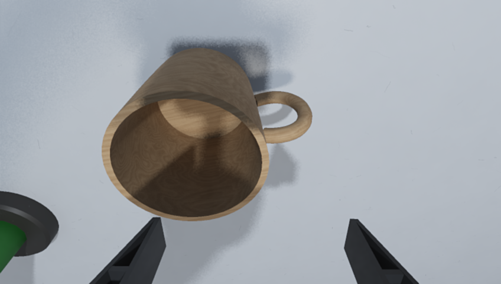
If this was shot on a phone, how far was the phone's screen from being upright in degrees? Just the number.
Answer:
57
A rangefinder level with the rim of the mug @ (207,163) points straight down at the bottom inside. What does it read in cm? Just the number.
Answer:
9.4
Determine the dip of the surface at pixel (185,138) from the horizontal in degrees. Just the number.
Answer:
87
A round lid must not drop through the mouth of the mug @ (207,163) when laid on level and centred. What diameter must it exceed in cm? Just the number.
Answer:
8.4
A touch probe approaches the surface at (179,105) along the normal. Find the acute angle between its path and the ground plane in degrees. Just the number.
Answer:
90
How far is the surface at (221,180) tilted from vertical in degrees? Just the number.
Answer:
1
